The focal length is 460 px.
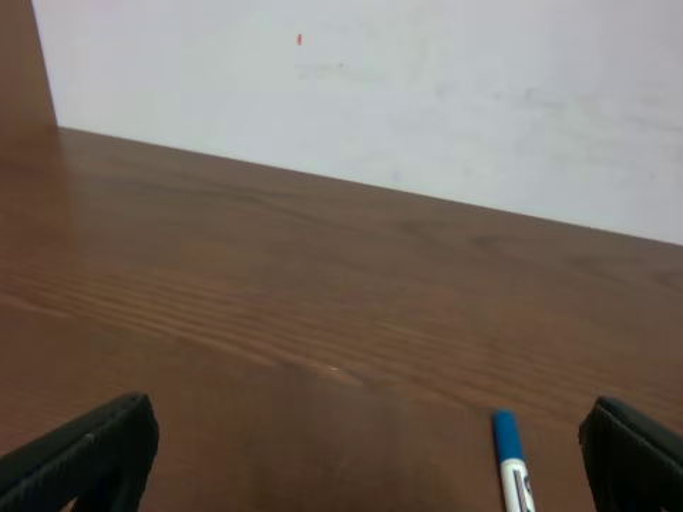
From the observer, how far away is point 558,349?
37.6 centimetres

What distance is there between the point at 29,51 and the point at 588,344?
759 millimetres

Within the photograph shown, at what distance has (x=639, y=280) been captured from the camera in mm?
487

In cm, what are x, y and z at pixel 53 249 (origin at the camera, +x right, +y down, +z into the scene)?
(-26.2, -0.6, 43.3)

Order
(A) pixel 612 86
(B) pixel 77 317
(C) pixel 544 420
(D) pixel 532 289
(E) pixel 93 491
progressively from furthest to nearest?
(A) pixel 612 86
(D) pixel 532 289
(B) pixel 77 317
(C) pixel 544 420
(E) pixel 93 491

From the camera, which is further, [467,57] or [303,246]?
[467,57]

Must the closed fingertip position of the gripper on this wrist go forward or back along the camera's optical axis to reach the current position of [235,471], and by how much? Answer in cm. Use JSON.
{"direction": "forward", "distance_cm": 16.5}

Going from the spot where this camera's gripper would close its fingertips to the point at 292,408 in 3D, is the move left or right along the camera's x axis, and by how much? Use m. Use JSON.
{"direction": "left", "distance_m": 0.036}

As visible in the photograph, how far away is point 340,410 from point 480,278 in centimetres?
22.6

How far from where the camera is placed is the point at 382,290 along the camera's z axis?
42.5 centimetres

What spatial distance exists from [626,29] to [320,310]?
444mm

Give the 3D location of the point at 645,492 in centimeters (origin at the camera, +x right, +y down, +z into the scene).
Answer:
(5.0, 3.9, 7.3)

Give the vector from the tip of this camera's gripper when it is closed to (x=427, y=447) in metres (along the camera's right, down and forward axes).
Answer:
(0.049, 0.085, 0.189)

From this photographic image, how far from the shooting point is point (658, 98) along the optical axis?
50.2cm

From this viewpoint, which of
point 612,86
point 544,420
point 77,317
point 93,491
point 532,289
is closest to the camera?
point 93,491

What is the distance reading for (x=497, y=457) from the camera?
281 mm

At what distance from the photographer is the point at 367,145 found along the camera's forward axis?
2.001 ft

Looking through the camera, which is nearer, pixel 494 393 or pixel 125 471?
pixel 125 471

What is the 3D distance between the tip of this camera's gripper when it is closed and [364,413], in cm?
21.9

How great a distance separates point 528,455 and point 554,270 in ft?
0.84

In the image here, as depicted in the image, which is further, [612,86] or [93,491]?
[612,86]

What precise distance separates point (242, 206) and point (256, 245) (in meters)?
0.09

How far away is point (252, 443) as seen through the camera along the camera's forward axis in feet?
0.91

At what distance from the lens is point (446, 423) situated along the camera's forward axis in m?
0.30

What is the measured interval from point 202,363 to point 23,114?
537mm

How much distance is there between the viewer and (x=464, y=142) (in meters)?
0.58

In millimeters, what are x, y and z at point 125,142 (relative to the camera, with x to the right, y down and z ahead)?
(-310, -163, 681)
